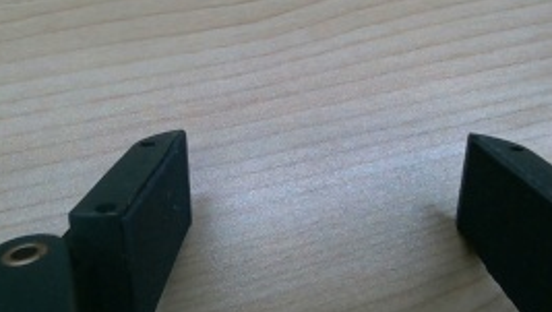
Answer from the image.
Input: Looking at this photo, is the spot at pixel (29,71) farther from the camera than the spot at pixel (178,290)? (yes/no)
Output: yes
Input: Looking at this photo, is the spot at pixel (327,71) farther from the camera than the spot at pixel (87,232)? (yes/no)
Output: yes
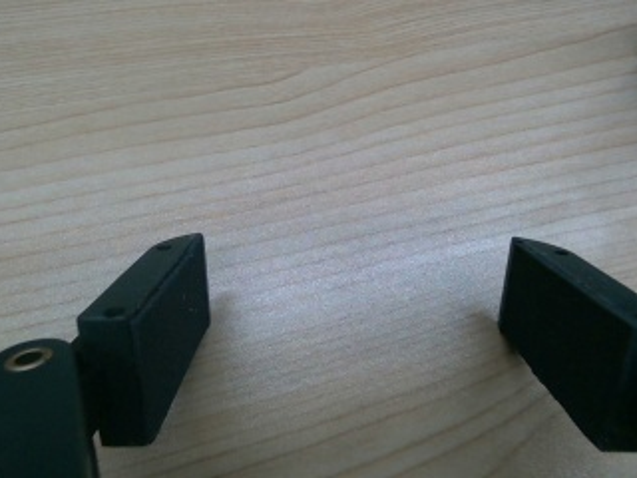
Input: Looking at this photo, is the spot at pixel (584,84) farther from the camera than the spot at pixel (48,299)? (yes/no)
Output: yes
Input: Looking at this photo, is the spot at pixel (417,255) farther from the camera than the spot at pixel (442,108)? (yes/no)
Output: no
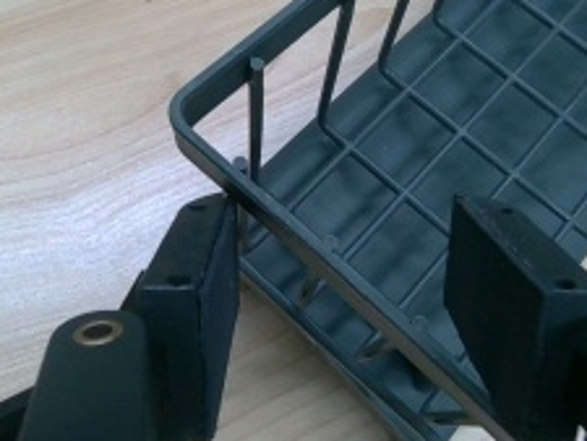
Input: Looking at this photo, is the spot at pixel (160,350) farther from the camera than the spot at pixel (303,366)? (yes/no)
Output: no
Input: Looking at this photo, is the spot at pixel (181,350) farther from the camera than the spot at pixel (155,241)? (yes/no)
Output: no
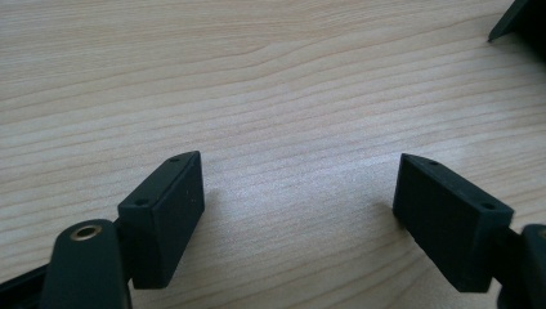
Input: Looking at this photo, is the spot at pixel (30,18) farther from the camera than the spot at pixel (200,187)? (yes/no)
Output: yes
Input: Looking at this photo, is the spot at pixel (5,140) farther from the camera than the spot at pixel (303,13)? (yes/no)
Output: no
